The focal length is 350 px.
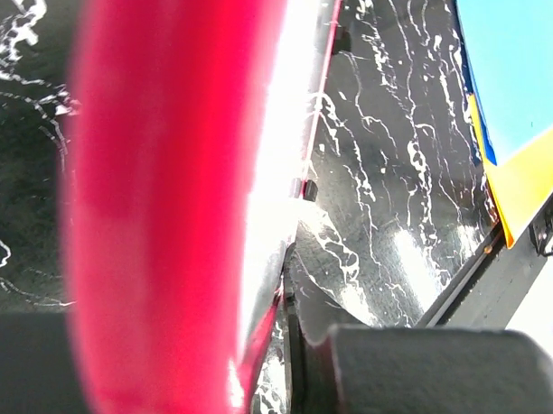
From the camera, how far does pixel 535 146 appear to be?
585 millimetres

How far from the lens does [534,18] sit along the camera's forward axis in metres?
0.562

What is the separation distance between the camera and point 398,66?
1.312 ft

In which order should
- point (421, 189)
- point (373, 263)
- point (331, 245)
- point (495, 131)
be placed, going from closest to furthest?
point (331, 245)
point (373, 263)
point (421, 189)
point (495, 131)

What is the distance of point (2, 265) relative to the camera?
0.207 metres

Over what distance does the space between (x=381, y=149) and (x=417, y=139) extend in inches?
2.56

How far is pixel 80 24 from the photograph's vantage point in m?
0.226

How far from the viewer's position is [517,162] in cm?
55.6

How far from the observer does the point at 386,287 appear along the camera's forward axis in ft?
1.323

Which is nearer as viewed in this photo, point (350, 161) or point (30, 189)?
point (30, 189)

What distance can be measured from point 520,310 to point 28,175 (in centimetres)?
70.9

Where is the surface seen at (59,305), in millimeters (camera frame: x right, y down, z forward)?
(-141, 64, 224)

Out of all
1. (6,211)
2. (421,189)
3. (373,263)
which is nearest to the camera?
(6,211)

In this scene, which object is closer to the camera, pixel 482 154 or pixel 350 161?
pixel 350 161

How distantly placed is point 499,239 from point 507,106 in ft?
0.667

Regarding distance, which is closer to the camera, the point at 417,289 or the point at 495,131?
the point at 417,289

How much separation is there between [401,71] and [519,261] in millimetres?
400

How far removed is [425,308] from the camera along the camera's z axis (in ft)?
1.466

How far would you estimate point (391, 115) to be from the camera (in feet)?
1.300

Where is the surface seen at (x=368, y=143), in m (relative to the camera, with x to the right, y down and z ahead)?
(0.098, -0.067, 0.377)

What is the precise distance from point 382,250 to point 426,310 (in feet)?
0.402

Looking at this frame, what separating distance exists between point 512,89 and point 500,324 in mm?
364

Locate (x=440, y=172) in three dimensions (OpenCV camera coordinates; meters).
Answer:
(0.211, -0.044, 0.453)
